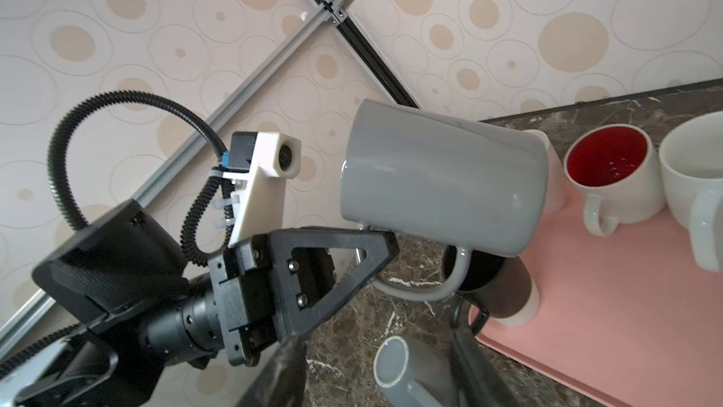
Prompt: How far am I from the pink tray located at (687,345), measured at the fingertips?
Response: Something like 0.340 metres.

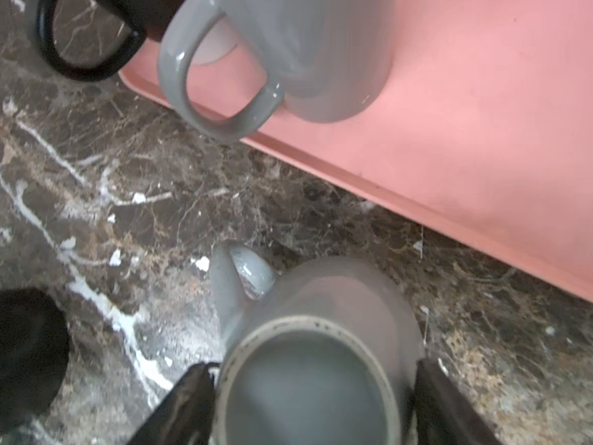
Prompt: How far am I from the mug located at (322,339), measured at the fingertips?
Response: Something like 0.011 metres.

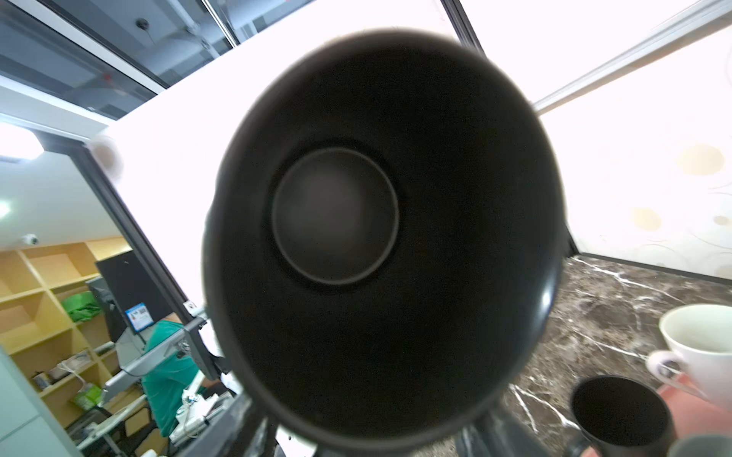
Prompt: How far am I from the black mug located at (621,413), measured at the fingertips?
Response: Something like 0.432 metres.

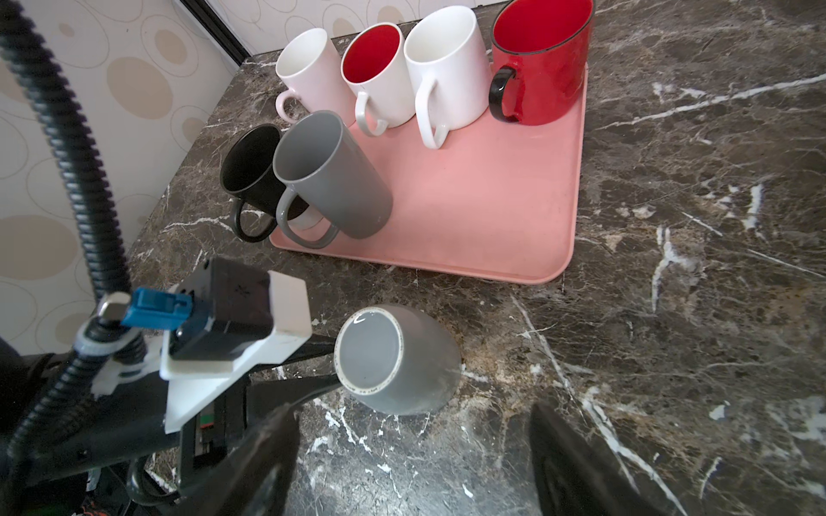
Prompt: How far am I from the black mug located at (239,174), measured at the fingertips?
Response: Something like 0.361 metres.

